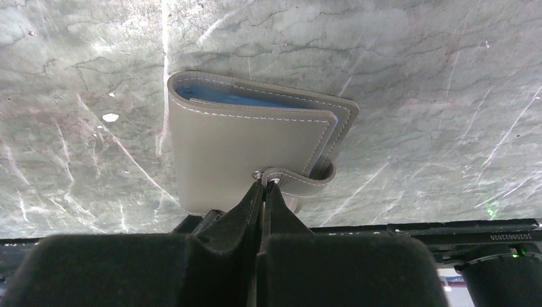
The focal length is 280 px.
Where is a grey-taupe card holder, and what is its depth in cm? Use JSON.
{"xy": [251, 127], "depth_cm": 12.2}
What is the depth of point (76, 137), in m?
0.144
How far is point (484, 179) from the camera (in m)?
0.180
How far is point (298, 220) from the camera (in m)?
0.089
